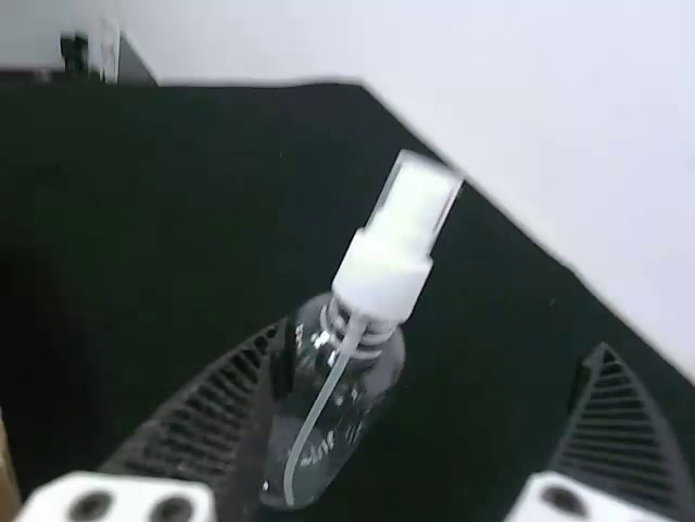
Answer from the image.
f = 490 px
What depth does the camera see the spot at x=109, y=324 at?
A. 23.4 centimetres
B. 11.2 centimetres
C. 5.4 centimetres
A
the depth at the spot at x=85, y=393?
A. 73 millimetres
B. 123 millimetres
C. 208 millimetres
C
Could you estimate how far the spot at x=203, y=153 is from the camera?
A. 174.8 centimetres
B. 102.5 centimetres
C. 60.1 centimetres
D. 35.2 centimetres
D
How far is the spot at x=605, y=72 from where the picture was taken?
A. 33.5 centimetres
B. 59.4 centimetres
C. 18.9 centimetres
A
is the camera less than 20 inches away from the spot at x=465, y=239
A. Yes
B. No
A
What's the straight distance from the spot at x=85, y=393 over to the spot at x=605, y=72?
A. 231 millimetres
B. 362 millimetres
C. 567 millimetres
B
